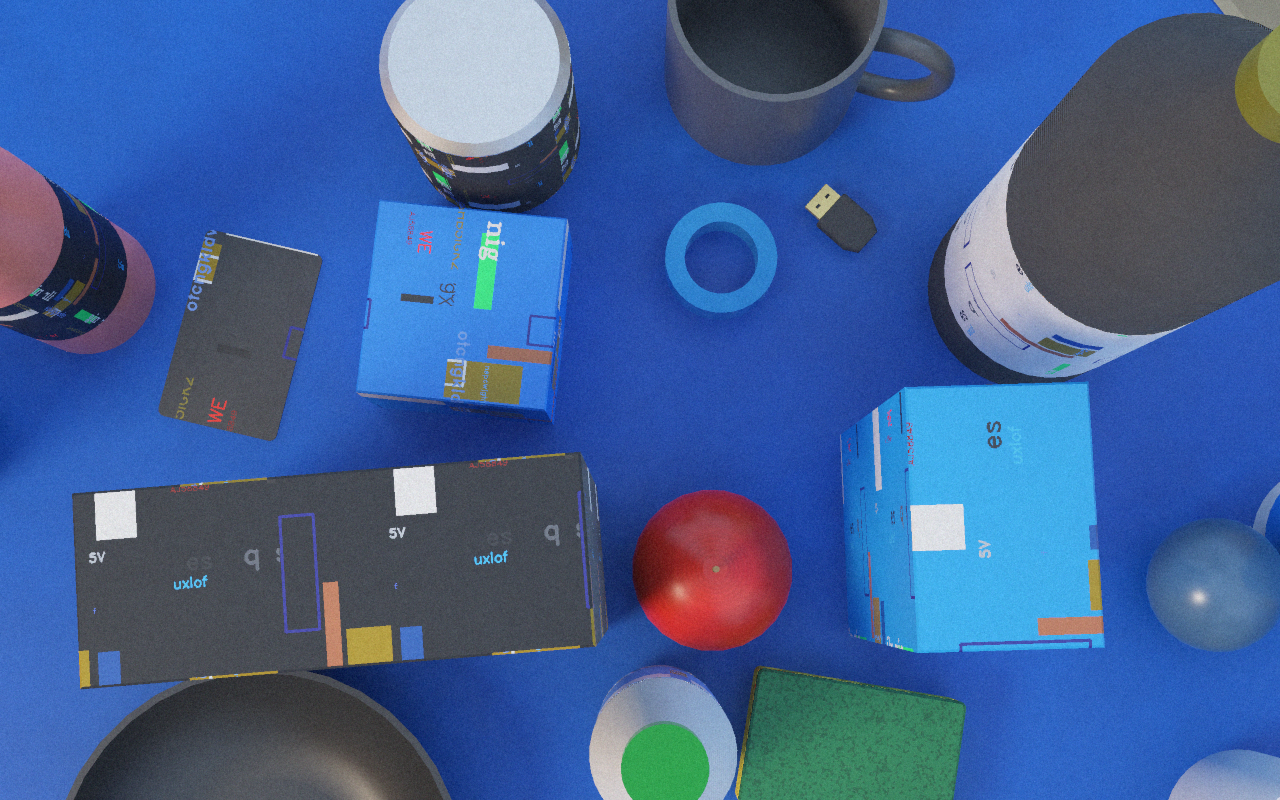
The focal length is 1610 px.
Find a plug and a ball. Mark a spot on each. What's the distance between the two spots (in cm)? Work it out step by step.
Plug: pixel (842, 219), depth ≈ 71.5 cm
Ball: pixel (1215, 584), depth ≈ 65.0 cm
Gap in the image plane ≈ 21.0 cm
Depth gap = 71.5 − 65.0 = 6.5 cm
Distance = √(gap in the image plane² + depth gap²) = √(21.0² + 6.5²) = 22.0 cm
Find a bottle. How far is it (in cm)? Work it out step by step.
Pixel: (662, 739)
Opposite edges: (592, 732), (733, 732)
Size in pixels = 733 − 592 = 141 px
True size ≈ 5.1 cm
Distance = focal length × true size ÷ size in pixels = 1610 × 5.1 ÷ 141 = 58.2 cm
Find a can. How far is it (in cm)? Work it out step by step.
Pixel: (484, 98)
Opposite edges: (389, 107), (576, 107)
Size in pixels = 576 − 389 = 187 px
True size ≈ 7.5 cm
Distance = focal length × true size ÷ size in pixels = 1610 × 7.5 ÷ 187 = 64.6 cm
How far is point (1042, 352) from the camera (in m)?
0.624
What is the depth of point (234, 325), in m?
0.717
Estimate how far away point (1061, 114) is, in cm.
50.1
